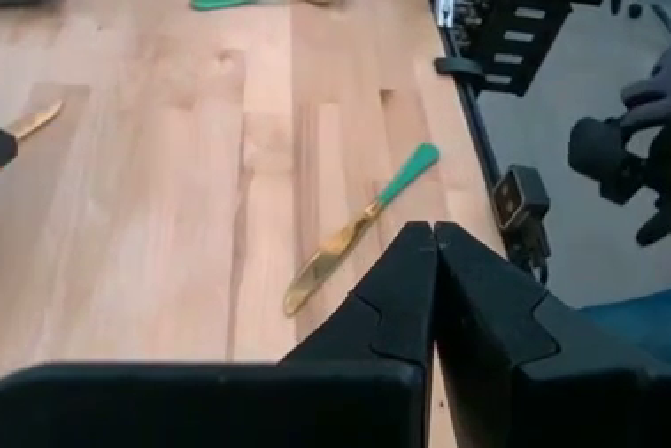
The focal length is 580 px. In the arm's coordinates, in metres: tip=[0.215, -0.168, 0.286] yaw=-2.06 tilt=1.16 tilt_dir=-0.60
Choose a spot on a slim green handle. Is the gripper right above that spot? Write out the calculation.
Slim green handle: pixel (425, 156)
Spot straight below the gripper: below the picture
Error right in the picture ≈ 0.106 m
Error up in the picture ≈ 0.333 m
Picture right, in the arm's axes = (cos(yaw), sin(yaw)) = (cos(-2.06), sin(-2.06)) = (-0.470, -0.883)
Picture up, in the arm's axes = (-sin(yaw), cos(yaw)) = (0.883, -0.470)
Move = error right × picture right + error up × picture up = 0.106 × (-0.470, -0.883) + 0.333 × (0.883, -0.470) = (0.244, -0.250) m
Goal = tip + move = (0.215, -0.168) + (0.244, -0.250) = (0.459, -0.418) m
Length of the move = √(0.244² + (-0.250)²) = 0.349 m
Lined up (within 0.02 m)? 0.349 ≥ 0.02, so no
